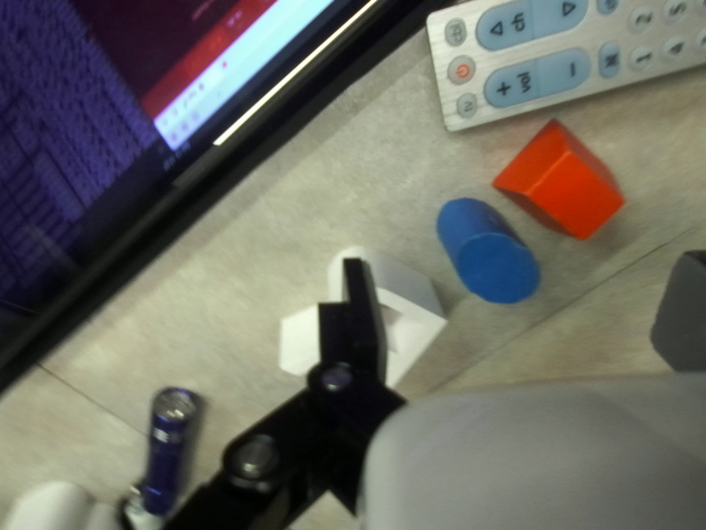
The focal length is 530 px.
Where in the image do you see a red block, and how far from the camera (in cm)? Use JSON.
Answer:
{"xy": [561, 181], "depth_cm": 23.2}

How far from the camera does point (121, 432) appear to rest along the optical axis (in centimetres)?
32.3

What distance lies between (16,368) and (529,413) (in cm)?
29.9

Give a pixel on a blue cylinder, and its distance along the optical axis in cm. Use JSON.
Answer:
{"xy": [498, 261], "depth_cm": 23.8}

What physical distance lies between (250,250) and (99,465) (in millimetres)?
193

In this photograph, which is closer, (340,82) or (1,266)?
(340,82)

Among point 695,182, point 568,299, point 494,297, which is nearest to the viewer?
point 494,297

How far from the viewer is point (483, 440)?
7.6 centimetres

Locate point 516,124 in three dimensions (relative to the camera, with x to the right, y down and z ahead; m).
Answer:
(0.075, -0.064, 0.248)

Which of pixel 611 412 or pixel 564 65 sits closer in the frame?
pixel 611 412

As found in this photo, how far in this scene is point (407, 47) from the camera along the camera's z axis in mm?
226

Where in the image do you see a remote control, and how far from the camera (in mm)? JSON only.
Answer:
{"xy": [536, 74], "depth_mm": 217}

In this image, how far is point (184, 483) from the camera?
34.2 cm

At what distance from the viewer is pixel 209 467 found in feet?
1.140

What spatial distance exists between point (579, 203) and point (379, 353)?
160mm

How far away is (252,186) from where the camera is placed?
0.817 feet

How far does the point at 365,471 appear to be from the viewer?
0.076 m

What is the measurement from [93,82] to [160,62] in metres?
0.033

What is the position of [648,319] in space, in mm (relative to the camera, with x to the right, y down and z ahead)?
(172, 32, 316)

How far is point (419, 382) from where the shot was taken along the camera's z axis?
32.5cm
